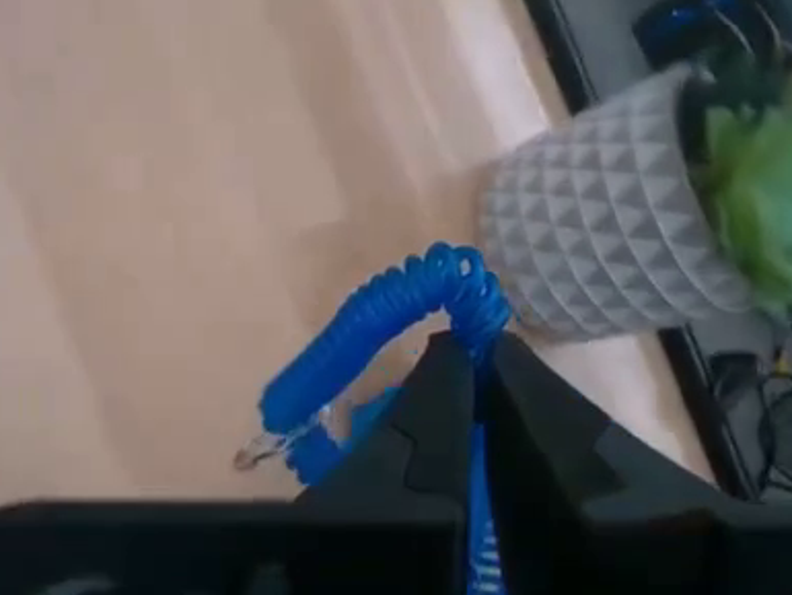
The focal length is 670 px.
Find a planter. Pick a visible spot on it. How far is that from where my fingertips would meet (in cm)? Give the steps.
Where the fingertips would meet: at (480, 379), depth ≈ 10.9 cm
Planter: at (607, 262), depth ≈ 33.3 cm
Forward = object depth − fingertip depth = 33.3 − 10.9 = 22.4 cm
Right of the fingertips ≈ 8.6 cm
Down from the fingertips ≈ -2.0 cm
Straight-line distance = √(forward² + right² + down²) = √(22.4² + 8.6² + (-2.0)²) = 24.1 cm
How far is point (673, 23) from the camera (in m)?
2.553
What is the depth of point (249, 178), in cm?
29.6
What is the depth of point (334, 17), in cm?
36.0
